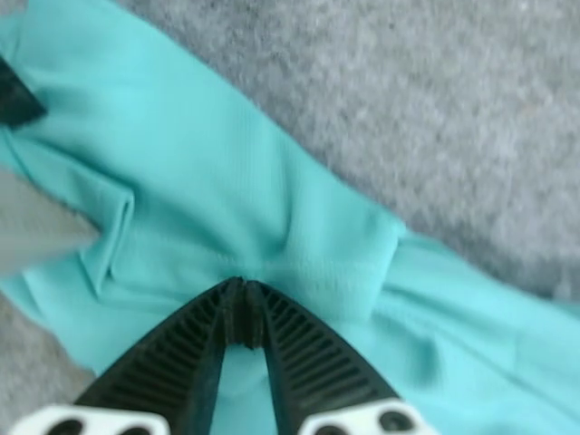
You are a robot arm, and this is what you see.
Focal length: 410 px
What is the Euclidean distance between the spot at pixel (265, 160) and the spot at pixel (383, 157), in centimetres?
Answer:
Looks like 4.7 cm.
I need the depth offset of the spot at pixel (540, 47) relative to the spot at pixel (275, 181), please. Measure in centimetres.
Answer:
My estimate is 2.5 cm.
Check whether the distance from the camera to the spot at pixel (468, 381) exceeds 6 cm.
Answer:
yes
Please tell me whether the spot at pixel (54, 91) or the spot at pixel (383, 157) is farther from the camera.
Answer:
I'd go with the spot at pixel (383, 157).
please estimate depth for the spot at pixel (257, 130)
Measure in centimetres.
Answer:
13.0 cm from the camera.
